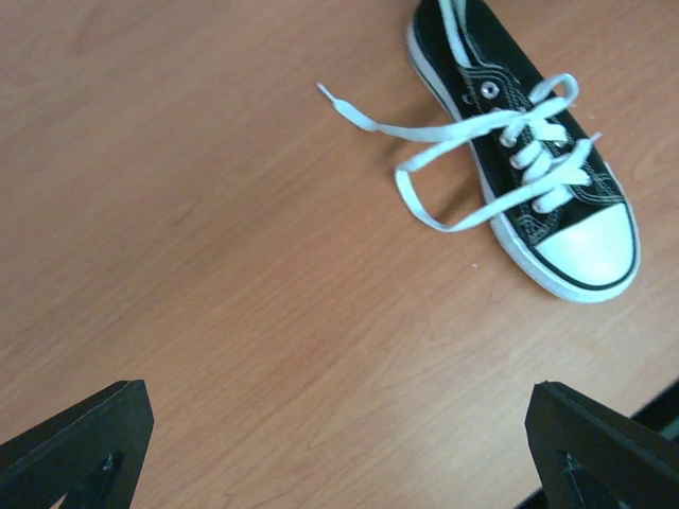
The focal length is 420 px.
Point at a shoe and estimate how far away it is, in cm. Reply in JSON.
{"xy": [557, 211], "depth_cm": 27.0}
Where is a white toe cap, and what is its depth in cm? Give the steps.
Position in the image: (592, 251)
Edges: (578, 223), (609, 284)
Span in pixels = sqrt((609 - 578)^2 + (284 - 223)^2) = 68 px
True span: about 4.4 cm
Depth = focal length * true span / span in pixels = 420 * 4.4 / 68 = 27.2 cm
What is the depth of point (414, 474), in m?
0.300
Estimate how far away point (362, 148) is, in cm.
32.6
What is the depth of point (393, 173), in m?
0.323
